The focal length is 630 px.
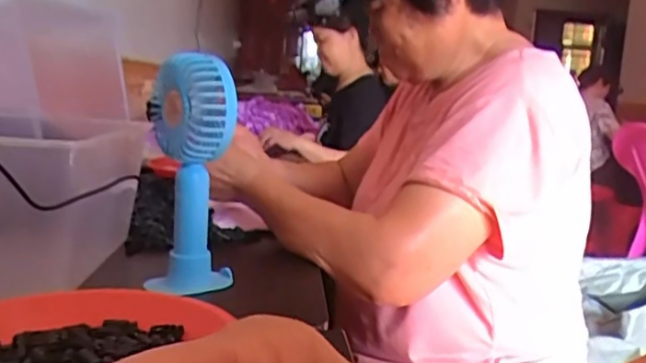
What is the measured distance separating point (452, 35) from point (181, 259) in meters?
0.48

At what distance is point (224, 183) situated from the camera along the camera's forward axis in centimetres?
85.0

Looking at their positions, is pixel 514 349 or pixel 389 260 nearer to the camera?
pixel 389 260

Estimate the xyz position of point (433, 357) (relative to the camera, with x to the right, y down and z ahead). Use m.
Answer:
(0.141, 0.224, 0.804)

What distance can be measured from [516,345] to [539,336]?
0.04m

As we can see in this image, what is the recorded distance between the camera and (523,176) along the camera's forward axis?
72.3 centimetres

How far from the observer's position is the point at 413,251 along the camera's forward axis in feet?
2.25

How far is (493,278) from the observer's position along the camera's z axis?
0.79m

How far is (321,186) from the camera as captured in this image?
1.13 metres

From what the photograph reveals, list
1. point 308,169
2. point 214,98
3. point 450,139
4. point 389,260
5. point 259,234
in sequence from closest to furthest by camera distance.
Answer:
point 214,98, point 389,260, point 450,139, point 259,234, point 308,169

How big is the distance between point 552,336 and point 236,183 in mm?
459

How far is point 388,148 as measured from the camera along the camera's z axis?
0.97 m

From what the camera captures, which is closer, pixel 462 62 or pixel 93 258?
pixel 93 258

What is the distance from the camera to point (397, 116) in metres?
0.99

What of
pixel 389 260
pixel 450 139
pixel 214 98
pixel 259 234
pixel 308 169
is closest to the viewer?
pixel 214 98

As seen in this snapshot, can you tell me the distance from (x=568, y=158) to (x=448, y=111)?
164mm

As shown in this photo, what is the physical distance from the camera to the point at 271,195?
80.4cm

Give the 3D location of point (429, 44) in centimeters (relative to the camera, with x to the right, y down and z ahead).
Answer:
(14.2, -18.2, 84.6)

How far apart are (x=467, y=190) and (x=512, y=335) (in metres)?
0.22

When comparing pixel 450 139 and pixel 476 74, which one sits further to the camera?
pixel 476 74

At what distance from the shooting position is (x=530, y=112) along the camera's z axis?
73.6 centimetres

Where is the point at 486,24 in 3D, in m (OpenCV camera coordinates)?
(0.224, -0.215, 0.870)

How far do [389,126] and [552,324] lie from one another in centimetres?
37.3
